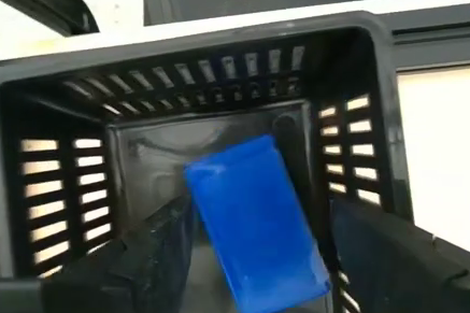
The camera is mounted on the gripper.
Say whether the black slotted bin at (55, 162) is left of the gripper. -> Yep
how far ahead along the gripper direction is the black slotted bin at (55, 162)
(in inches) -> 0.4 inches
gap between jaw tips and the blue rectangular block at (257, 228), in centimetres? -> 1.1 centimetres
